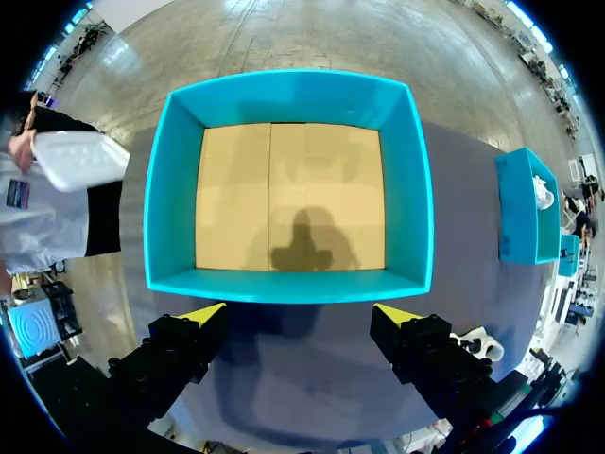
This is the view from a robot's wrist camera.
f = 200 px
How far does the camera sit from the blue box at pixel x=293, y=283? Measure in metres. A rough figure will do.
That's 0.27 m.
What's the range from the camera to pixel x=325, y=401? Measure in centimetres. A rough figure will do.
I'd say 35 cm.
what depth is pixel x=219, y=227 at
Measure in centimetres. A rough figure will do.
34 cm.
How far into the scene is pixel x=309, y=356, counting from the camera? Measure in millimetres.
It's 347 mm away.
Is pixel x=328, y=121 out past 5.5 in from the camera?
Yes
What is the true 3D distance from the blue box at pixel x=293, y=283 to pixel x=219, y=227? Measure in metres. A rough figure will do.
That's roughly 0.18 m.
